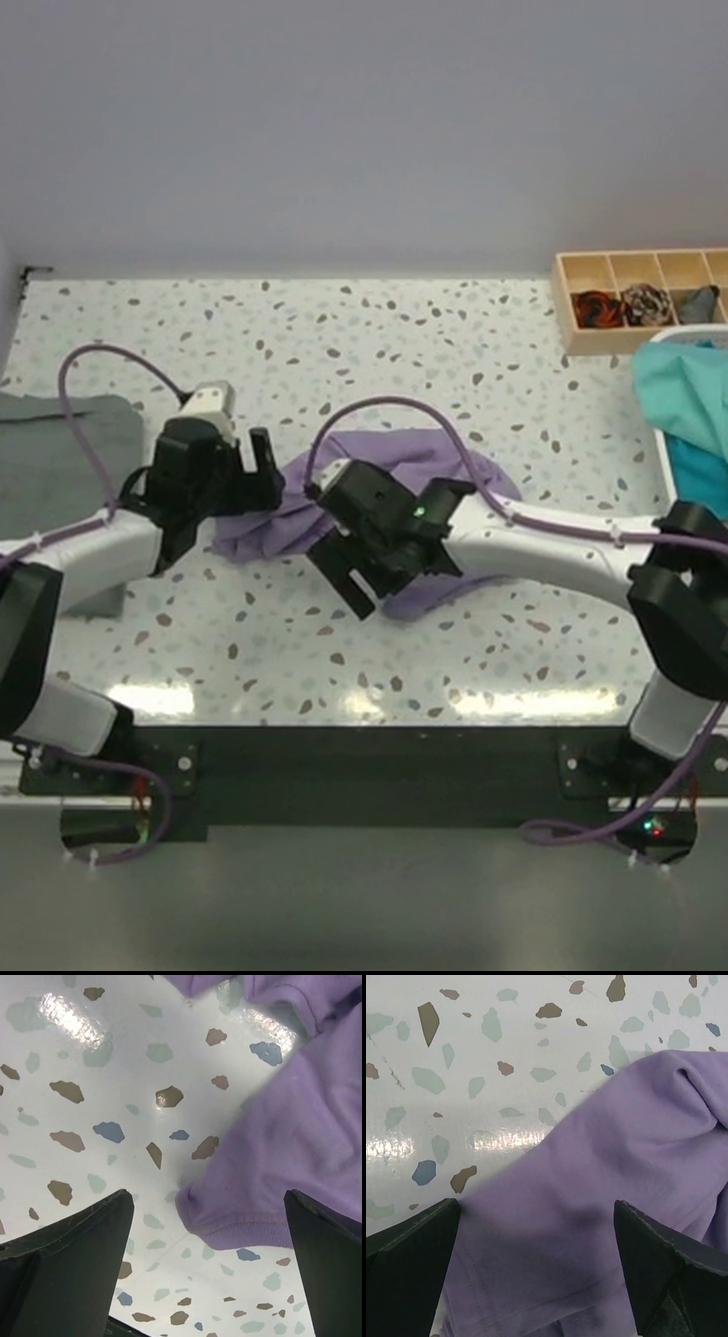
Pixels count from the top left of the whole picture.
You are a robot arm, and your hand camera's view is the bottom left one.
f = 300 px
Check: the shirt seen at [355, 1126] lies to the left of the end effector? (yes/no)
no
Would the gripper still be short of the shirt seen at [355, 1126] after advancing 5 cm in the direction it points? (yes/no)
no
